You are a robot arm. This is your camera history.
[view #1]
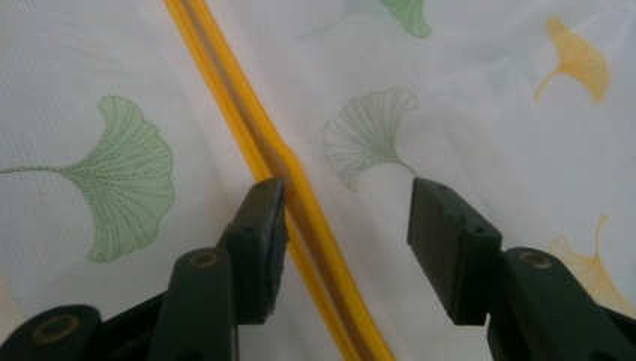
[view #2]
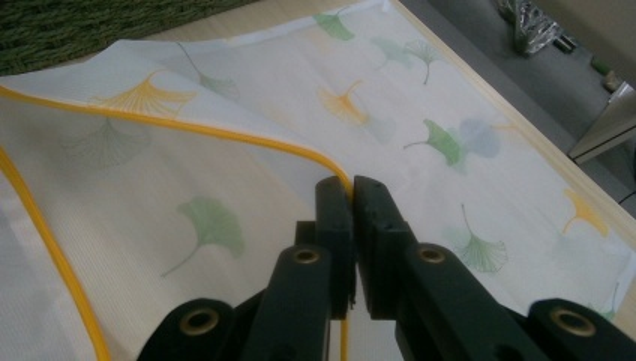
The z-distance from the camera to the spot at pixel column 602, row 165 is 154.8 centimetres.
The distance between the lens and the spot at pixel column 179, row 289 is 20.8 centimetres.
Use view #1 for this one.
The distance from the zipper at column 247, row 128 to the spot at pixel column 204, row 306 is 8.6 centimetres.
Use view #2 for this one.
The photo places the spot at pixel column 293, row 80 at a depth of 31.1 centimetres.
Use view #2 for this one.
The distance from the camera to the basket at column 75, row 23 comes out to 24.8 centimetres.
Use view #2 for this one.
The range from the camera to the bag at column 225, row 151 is 26.0 centimetres.
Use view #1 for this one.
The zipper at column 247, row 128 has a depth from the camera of 13.0 centimetres.
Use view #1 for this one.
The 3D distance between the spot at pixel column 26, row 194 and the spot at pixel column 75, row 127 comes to 2.7 centimetres.
